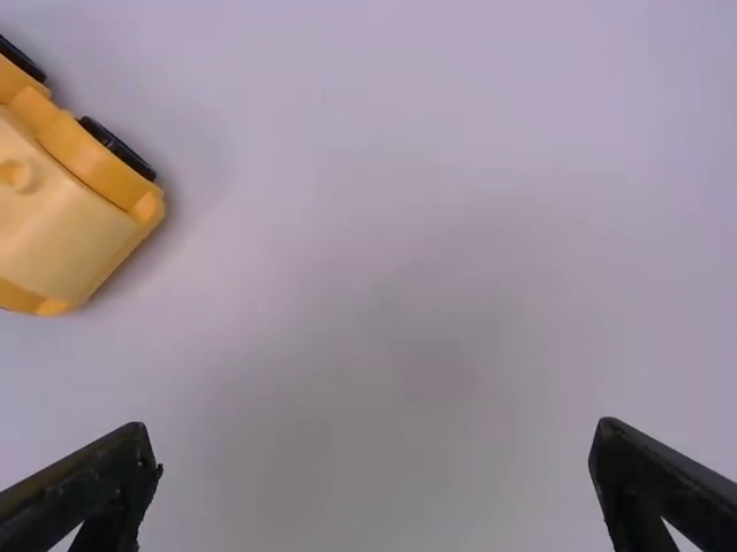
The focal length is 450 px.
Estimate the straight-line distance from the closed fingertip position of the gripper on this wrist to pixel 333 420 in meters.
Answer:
0.074

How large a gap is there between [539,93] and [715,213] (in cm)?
8.7

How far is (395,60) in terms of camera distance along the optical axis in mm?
168

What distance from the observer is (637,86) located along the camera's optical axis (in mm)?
178

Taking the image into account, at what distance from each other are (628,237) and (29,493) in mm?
194

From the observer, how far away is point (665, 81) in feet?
0.586

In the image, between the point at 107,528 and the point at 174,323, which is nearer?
the point at 107,528

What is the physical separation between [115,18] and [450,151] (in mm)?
128

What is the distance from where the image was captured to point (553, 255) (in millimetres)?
174

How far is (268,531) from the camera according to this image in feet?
0.535

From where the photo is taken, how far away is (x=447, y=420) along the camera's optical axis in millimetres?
170

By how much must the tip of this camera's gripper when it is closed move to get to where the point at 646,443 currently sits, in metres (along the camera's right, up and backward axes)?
(0.048, 0.006, 0.017)

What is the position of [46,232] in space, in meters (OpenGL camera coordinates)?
(-0.088, 0.013, -0.121)

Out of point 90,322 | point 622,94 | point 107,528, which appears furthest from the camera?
point 622,94

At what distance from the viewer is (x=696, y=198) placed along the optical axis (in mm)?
180

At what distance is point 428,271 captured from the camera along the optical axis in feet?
0.554

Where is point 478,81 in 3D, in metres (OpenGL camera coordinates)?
(0.041, 0.076, -0.171)

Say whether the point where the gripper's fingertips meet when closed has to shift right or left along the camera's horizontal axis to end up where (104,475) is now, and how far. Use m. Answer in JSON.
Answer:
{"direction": "left", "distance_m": 0.047}

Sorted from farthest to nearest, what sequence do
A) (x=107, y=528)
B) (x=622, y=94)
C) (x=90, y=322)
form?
(x=622, y=94) → (x=90, y=322) → (x=107, y=528)

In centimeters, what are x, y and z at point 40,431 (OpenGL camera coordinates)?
(-11.5, -5.2, -15.5)

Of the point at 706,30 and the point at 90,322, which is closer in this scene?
the point at 90,322

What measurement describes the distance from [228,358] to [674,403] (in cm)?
17.5

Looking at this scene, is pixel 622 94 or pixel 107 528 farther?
pixel 622 94

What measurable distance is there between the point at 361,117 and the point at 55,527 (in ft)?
0.478

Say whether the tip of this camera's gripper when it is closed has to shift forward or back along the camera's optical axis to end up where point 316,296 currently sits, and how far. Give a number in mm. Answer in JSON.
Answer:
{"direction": "forward", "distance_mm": 70}

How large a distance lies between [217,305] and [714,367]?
197mm

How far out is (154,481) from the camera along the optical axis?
0.321ft
